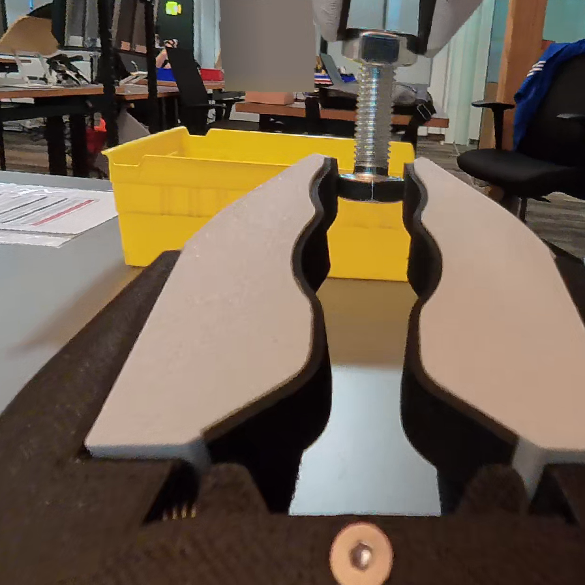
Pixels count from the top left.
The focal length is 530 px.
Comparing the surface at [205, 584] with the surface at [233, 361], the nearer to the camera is the surface at [205, 584].
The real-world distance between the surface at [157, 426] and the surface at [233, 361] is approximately 1.2 cm.
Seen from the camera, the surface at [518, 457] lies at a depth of 6.4 cm.
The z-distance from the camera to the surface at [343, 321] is 40.3 cm.
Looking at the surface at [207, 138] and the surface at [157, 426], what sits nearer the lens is the surface at [157, 426].
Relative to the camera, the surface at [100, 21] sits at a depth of 113.4 cm.
